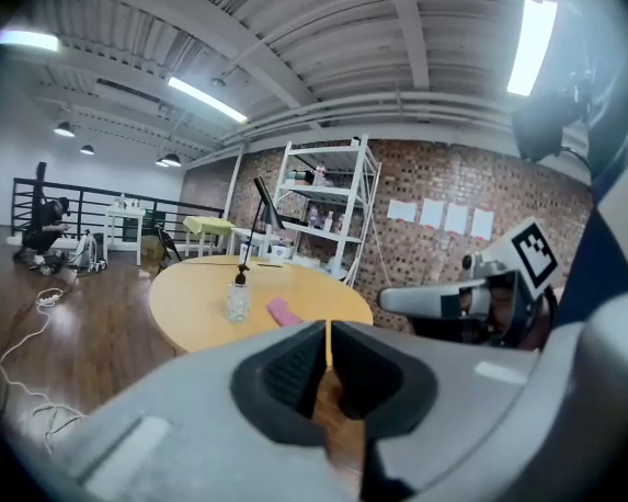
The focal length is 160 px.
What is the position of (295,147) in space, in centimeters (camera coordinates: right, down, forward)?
(-30.5, -161.5, 229.6)

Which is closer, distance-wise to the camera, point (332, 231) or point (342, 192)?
point (342, 192)

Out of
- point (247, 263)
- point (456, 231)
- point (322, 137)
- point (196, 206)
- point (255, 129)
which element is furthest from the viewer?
point (196, 206)

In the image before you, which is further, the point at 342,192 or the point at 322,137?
the point at 322,137

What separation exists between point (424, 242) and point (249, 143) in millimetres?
3676

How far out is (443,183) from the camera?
1.278 metres

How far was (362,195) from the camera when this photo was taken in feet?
4.746

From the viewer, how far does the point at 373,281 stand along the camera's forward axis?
5.552 feet

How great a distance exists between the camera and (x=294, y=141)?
7.589 feet

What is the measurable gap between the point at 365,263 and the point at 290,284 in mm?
1171

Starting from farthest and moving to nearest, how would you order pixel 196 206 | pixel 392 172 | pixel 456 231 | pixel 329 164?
pixel 196 206
pixel 329 164
pixel 392 172
pixel 456 231

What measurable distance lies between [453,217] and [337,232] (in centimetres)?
113.5

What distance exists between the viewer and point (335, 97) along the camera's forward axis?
159.9 cm

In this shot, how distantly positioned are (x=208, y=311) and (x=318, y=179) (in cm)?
144.1

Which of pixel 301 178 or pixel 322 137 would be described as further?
pixel 322 137

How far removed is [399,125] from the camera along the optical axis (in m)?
1.473

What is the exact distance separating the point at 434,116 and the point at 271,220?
1.808 m

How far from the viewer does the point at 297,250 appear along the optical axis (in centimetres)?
226.8

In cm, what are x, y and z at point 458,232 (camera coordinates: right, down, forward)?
(134.8, -15.1, 122.5)

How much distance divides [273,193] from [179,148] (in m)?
3.804

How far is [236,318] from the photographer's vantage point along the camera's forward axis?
0.443 meters

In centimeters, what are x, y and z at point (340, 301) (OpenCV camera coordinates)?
(11.7, 23.0, 72.3)

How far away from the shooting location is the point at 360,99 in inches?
48.86
